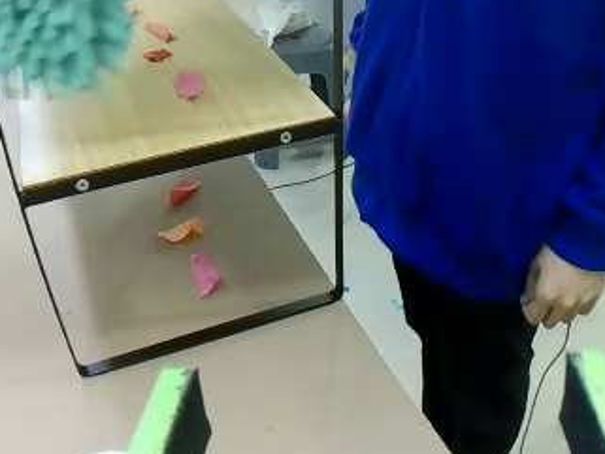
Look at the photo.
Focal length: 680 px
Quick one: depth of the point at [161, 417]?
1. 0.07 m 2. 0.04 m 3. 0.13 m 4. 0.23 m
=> 3.
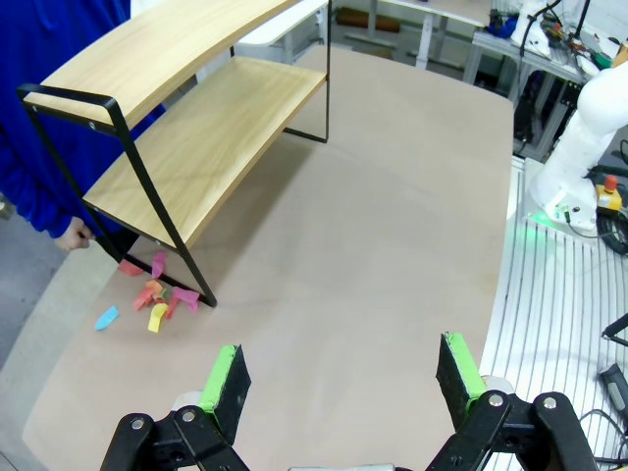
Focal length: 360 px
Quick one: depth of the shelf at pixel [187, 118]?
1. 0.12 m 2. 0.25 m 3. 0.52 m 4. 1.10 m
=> 3.
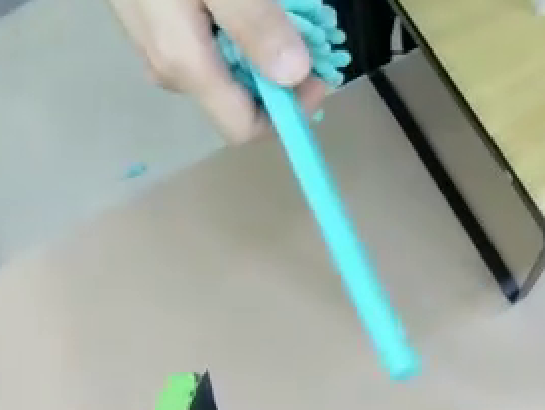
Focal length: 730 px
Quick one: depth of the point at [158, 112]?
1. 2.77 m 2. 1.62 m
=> 2.
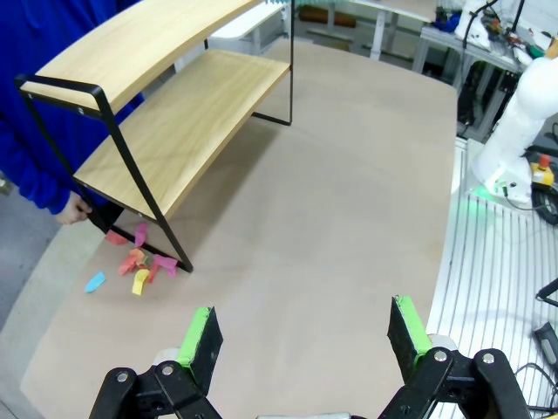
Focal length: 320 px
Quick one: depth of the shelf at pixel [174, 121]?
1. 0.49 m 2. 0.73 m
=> 1.
